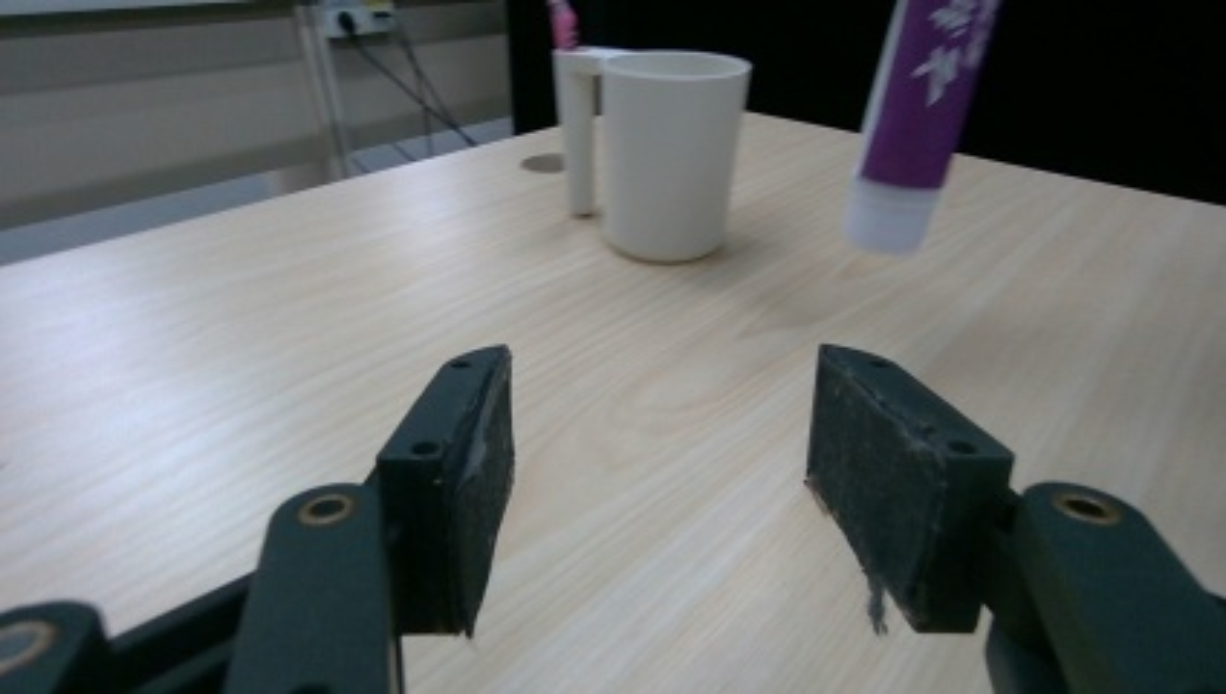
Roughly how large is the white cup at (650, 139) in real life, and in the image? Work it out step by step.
Real span ≈ 11.5 cm
Edge pixels: (646, 258), (653, 53)
Apparent span = √((653 - 646)² + (258 - 53)²) = 205 px
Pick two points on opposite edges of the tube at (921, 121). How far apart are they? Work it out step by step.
Real span ≈ 2.9 cm
Edge pixels: (868, 105), (959, 133)
Apparent span = √((959 - 868)² + (133 - 105)²) = 95 px
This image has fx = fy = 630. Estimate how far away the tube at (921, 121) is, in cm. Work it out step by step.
Distance from the camera = focal length × real span / apparent span = 630 × 2.9 / 95 = 19.2 cm
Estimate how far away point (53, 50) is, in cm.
111.3
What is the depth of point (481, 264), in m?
0.345
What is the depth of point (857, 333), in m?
0.288
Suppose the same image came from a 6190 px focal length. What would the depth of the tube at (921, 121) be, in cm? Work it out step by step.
Distance from the camera = focal length × real span / apparent span = 6190 × 2.9 / 95 = 189.0 cm
